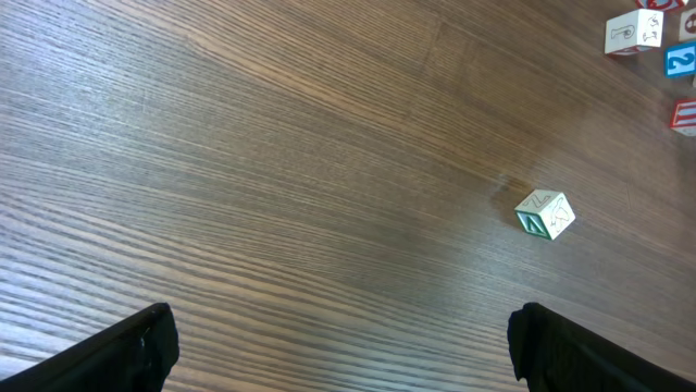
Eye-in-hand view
### How far is the lone cube @ (545, 213) beyond where the jaws currently end, along the gripper axis?
A. 9.5 centimetres B. 35.3 centimetres C. 18.3 centimetres
C

### Operator question: is the lone cube @ (545, 213) on the right of the gripper?
A. Yes B. No
A

